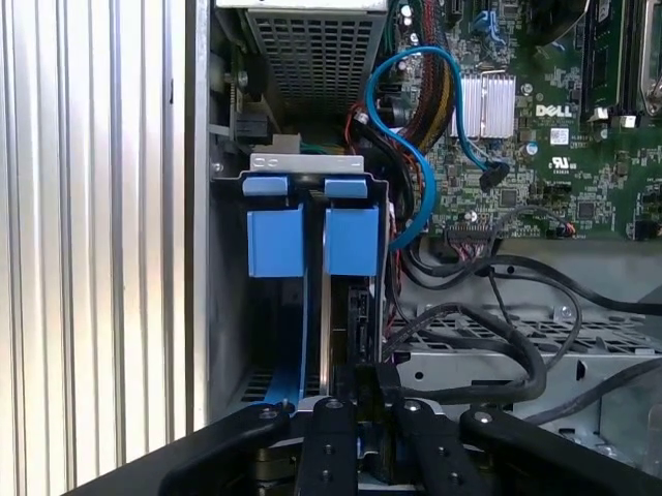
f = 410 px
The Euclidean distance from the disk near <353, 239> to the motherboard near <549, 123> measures 0.22 meters.
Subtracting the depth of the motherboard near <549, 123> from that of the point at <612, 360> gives -0.07 meters.
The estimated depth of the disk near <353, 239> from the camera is 0.16 meters.
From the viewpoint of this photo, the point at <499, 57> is 0.29 meters away.
